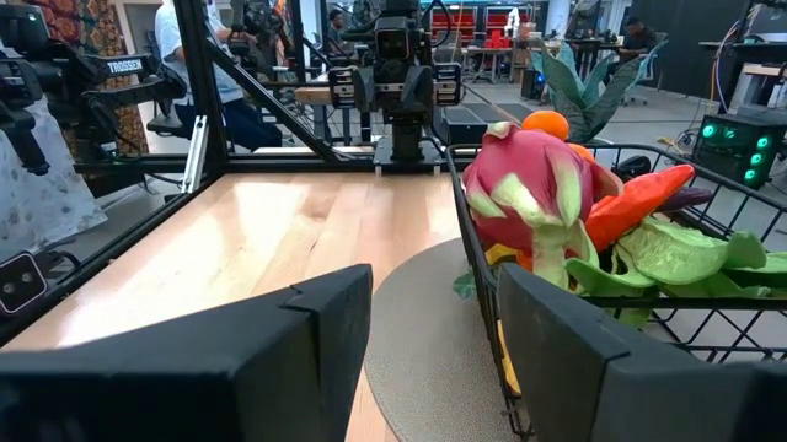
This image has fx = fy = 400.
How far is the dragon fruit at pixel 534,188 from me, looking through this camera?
242 millimeters

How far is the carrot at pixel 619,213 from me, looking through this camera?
283 millimeters

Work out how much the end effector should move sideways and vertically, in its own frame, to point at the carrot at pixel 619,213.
148 millimeters to the right, then 37 millimeters down

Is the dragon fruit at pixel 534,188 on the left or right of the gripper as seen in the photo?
right

